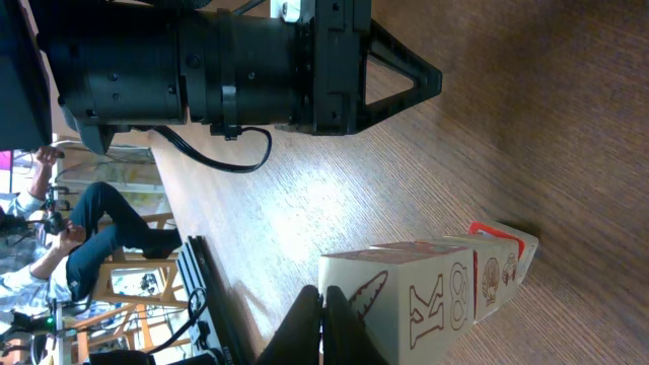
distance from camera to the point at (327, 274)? Its depth is about 0.095 m.
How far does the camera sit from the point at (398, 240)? The camera is 0.257 m from the point at (398, 240).
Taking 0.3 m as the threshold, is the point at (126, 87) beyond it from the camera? no
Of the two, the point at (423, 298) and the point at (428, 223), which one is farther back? Looks like the point at (428, 223).
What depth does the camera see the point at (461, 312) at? Somewhere near 0.110 m.
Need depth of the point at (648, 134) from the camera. It's 0.162 m away.
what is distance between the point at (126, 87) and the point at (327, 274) About 0.125 m apart.
